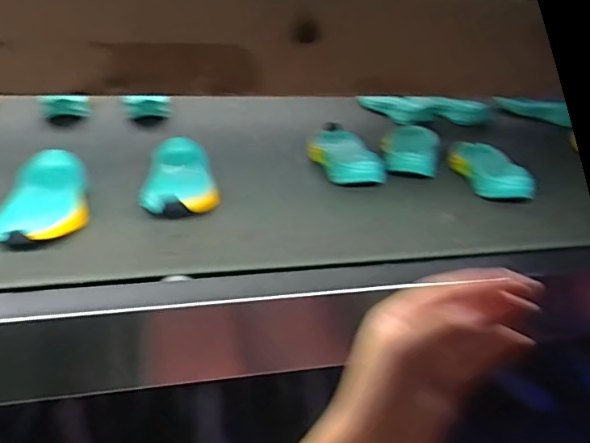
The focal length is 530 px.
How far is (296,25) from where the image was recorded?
0.289 meters

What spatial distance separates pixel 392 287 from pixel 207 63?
32.1 centimetres

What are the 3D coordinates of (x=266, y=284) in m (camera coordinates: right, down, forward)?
(-0.028, 0.062, 0.514)

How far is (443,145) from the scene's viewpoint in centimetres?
90.4

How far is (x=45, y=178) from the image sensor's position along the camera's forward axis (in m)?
0.664

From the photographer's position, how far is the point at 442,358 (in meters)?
0.311

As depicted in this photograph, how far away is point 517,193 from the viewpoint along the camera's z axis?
28.82 inches

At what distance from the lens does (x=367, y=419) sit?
0.902ft

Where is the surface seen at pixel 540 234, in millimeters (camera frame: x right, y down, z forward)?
(312, 17, 671)

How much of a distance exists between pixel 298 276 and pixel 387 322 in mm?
221

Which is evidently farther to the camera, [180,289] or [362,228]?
[362,228]

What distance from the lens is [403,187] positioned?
2.437 feet

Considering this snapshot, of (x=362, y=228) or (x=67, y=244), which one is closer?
(x=67, y=244)

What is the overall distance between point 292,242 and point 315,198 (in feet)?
0.654

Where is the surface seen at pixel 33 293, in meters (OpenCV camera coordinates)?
(-0.239, 0.066, 0.483)

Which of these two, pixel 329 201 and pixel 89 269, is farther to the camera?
pixel 329 201

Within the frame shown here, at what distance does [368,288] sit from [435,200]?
0.254 m

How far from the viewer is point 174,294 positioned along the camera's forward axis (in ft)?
1.622

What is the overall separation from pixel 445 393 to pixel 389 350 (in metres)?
0.070

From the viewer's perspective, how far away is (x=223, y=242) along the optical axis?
1.931 feet

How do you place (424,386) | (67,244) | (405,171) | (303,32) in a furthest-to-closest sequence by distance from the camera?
(405,171) > (67,244) > (424,386) > (303,32)

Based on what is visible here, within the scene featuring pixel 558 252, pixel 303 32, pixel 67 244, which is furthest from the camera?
pixel 558 252

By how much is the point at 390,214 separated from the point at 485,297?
44.2 cm
